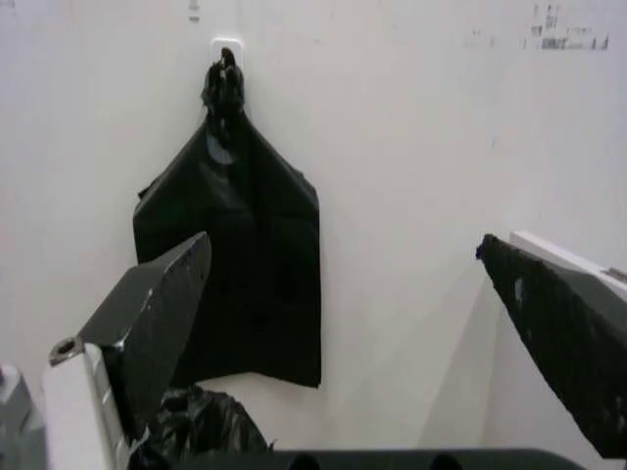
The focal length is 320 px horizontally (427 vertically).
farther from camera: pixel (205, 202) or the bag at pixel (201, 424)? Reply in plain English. Pixel (205, 202), it's more distant.
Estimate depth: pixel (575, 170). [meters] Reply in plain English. Around 0.555 metres.
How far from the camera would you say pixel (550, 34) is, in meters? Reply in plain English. I'd estimate 0.513 metres.
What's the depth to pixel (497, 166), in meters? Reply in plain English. Around 0.550 metres.
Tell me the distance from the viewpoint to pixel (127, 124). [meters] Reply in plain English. Close to 0.525 metres.
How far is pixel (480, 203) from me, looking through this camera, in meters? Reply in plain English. 0.562 metres from the camera.
